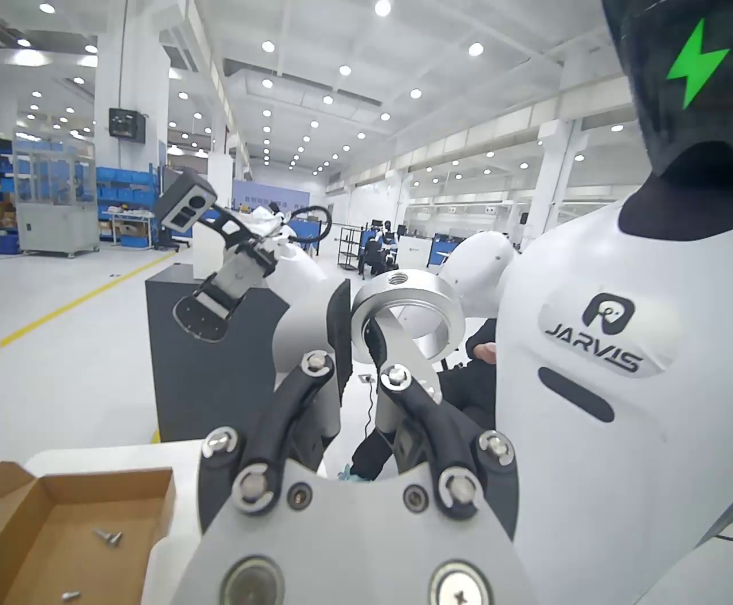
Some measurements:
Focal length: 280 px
The camera's distance to the spot at pixel x=156, y=338 comes out to 1.05 meters.
A string stretched from the spot at pixel x=114, y=191 to the spot at pixel x=156, y=338 would measure 5.63 meters.
The depth of the spot at pixel x=607, y=96 is 4.10 meters.
The spot at pixel x=603, y=122 has a depth from the camera of 4.72 meters.
Measured in 3D, the distance from the spot at pixel x=517, y=129 to the spot at pixel x=607, y=96 is 1.72 meters.
Of the spot at pixel x=114, y=191 and the spot at pixel x=271, y=267, the shallower in depth is the spot at pixel x=271, y=267.
